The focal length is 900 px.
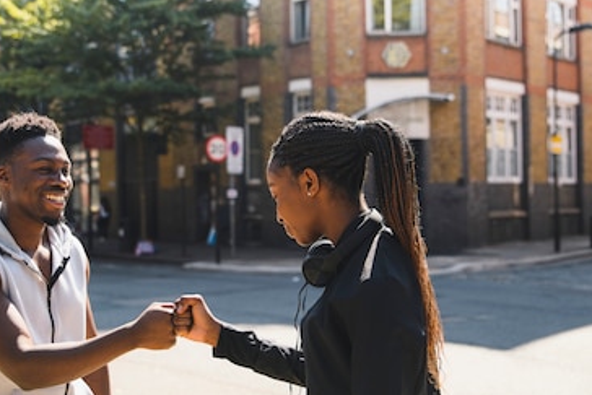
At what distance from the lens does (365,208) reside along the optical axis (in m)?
2.27

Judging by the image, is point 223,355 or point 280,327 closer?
point 223,355

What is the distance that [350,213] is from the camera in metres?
2.22

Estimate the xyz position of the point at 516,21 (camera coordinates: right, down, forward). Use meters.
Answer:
(6.64, -5.31, 27.50)

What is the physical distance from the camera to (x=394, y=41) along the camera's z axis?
24.9 meters

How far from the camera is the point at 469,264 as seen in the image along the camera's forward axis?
2035 cm

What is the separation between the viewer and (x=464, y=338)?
10144 millimetres

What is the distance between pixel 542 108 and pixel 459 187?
5.35 meters

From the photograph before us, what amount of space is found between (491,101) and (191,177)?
32.7 ft

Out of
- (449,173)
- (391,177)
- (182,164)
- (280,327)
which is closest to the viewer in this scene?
(391,177)

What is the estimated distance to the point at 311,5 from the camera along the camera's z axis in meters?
25.7

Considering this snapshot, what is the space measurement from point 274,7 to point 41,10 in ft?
22.3

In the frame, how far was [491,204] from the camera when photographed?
85.3 feet

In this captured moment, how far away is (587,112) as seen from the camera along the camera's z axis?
99.7 ft

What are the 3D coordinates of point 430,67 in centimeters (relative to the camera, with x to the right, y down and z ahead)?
(366, -357, 2478)

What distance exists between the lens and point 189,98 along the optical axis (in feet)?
82.7

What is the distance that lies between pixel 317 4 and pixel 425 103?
4170mm

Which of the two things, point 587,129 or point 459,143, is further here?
point 587,129

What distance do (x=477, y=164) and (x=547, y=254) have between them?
11.9ft

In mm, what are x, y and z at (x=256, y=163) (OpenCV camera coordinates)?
(-1226, -1048, 27404)

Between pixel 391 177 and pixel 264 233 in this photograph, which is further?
pixel 264 233

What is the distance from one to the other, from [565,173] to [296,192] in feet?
94.4

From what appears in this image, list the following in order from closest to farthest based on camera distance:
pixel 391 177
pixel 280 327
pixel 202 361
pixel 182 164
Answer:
1. pixel 391 177
2. pixel 202 361
3. pixel 280 327
4. pixel 182 164
